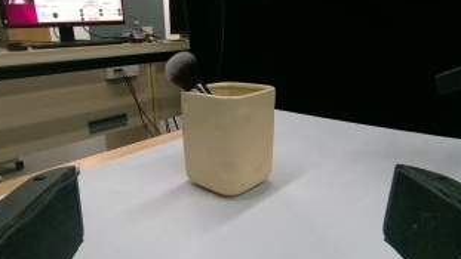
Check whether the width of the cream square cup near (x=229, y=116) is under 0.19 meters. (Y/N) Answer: Y
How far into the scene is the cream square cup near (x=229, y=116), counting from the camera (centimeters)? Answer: 30.8 centimeters
